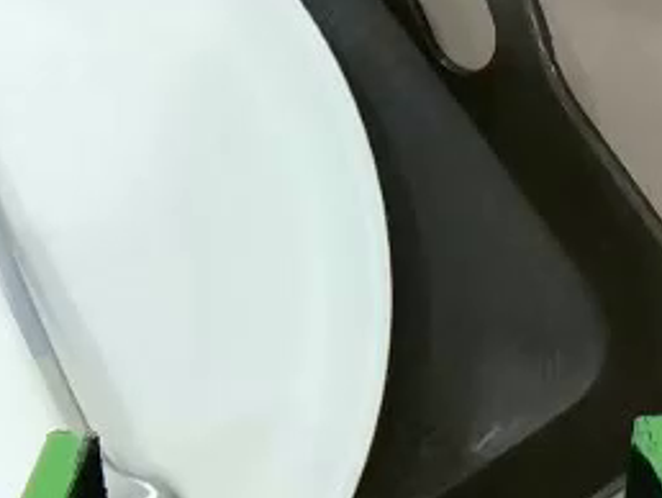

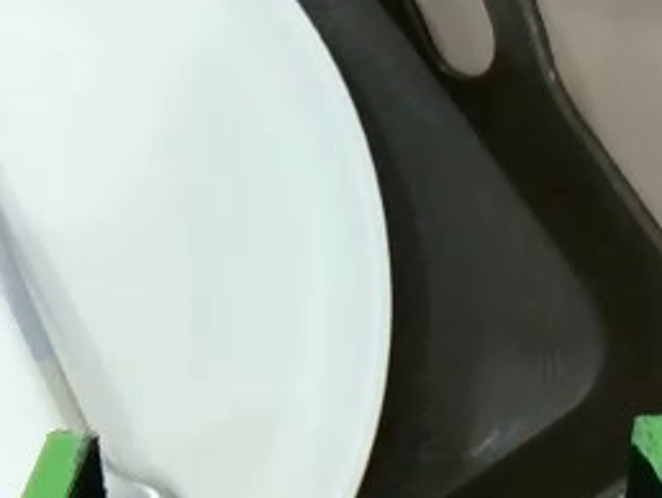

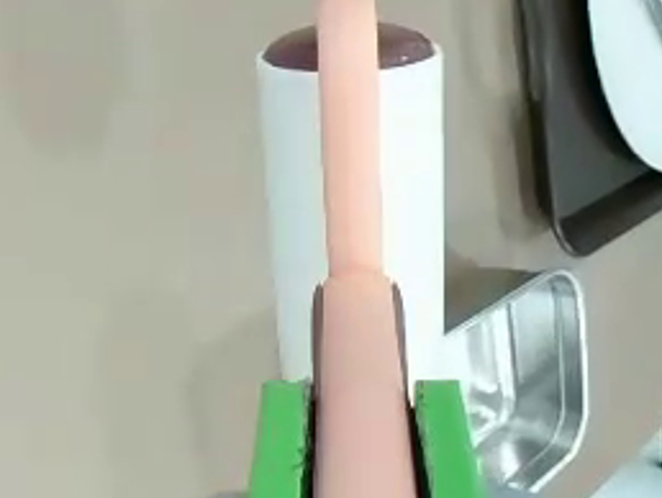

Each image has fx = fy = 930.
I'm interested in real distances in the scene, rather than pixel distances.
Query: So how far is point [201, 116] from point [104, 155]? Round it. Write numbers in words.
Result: Five centimetres
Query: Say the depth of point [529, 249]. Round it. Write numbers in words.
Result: Fifty-seven centimetres
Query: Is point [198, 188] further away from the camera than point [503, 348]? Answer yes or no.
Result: No
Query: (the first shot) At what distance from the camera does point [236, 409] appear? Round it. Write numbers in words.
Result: Twenty-three centimetres
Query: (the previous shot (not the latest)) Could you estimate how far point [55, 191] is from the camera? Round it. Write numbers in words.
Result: Twenty-six centimetres
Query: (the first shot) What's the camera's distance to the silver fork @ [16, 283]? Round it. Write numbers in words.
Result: Twenty-five centimetres
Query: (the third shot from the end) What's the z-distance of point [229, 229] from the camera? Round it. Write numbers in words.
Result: Twenty-four centimetres
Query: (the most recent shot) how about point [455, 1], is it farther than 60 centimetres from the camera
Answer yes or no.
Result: No
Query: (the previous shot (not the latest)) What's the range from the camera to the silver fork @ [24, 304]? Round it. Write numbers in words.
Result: Twenty-six centimetres
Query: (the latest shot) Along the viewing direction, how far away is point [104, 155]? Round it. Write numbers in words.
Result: Thirty-six centimetres
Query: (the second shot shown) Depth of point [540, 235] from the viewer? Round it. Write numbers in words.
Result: Twenty-four centimetres
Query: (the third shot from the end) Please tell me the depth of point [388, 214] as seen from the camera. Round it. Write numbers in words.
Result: Twenty-four centimetres
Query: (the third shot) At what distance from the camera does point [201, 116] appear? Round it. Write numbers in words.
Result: Thirty-nine centimetres
